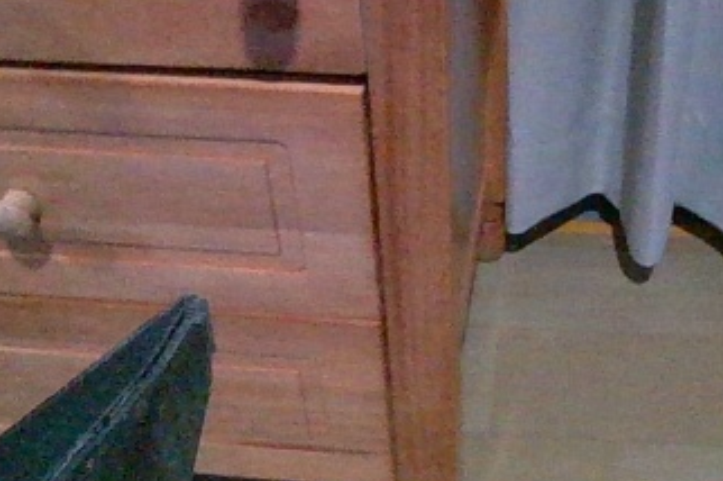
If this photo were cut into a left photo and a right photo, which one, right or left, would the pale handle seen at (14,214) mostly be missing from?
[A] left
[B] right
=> [B]
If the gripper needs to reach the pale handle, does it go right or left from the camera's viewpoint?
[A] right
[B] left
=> [B]
